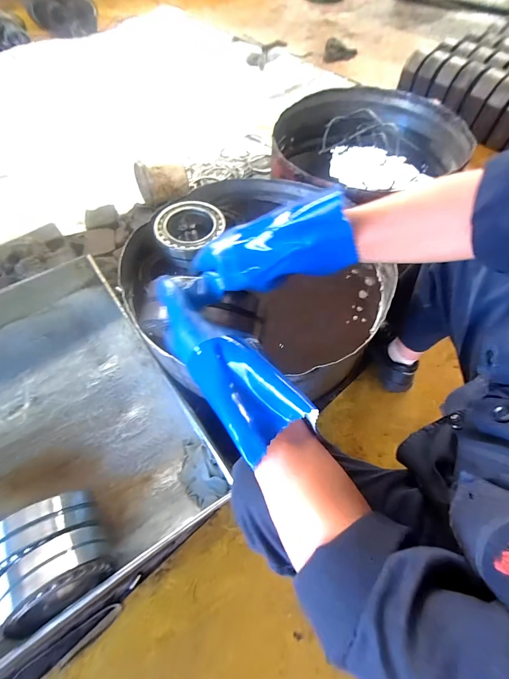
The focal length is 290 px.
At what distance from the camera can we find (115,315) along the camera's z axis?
81.5 centimetres

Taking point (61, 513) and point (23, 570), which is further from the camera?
point (61, 513)

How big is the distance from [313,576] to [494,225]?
0.326 m

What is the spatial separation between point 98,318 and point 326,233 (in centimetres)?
73.8

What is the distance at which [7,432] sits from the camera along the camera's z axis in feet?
2.209

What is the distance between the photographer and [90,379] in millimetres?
740

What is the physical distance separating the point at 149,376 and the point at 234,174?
3.465 feet

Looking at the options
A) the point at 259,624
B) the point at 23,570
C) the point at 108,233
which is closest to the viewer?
the point at 23,570

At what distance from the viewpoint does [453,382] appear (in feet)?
2.731

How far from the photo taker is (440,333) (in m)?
0.627

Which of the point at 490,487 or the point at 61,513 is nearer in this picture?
the point at 490,487

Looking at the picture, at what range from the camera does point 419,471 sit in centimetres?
34.6

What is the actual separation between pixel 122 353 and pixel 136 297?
7.74 inches

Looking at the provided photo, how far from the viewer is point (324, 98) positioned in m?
0.939

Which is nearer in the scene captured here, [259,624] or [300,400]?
[300,400]

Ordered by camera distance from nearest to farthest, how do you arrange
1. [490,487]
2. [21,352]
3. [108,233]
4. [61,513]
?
[490,487], [61,513], [21,352], [108,233]

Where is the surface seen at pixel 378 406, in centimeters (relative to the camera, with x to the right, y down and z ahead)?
(34.7, 18.7, 82.2)

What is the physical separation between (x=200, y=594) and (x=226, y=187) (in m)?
0.938

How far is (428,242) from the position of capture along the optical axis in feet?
0.965

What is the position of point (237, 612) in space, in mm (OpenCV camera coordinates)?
(-37, 583, 627)

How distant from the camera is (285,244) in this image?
29.1cm

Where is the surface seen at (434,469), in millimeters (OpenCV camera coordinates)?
(211, 152, 344)

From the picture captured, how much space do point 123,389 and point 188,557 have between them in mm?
409
